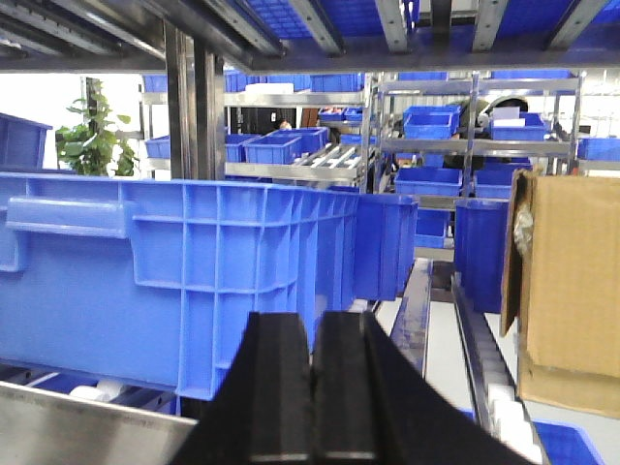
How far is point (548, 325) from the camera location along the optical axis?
39.5 centimetres

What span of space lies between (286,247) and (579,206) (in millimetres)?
236

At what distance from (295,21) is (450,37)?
1.098 feet

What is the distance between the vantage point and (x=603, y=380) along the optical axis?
0.388m

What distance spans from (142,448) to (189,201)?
0.525 ft

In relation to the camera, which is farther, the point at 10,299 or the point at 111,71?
the point at 111,71

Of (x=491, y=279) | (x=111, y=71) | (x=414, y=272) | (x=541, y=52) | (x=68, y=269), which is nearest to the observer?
(x=68, y=269)

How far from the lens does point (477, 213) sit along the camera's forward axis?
726 mm

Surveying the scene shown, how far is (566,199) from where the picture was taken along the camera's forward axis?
0.394m

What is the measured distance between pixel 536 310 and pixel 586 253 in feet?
0.196

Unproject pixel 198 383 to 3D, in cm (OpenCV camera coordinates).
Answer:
(-8.8, 12.3, 35.6)

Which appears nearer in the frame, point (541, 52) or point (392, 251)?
point (392, 251)

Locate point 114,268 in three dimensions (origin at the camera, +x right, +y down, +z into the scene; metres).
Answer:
(-0.154, 0.040, 0.366)

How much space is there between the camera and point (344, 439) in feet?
0.249

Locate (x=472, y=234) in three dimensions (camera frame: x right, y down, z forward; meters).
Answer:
(0.235, 0.029, 0.738)

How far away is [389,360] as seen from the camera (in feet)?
0.304

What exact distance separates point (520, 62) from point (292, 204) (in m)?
0.840

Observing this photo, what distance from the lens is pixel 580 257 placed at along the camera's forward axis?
388mm

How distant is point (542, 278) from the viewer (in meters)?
0.397

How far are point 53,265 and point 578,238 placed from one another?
41.6 centimetres

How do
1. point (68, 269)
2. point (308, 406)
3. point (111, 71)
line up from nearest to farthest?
point (308, 406), point (68, 269), point (111, 71)

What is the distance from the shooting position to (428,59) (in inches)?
41.95
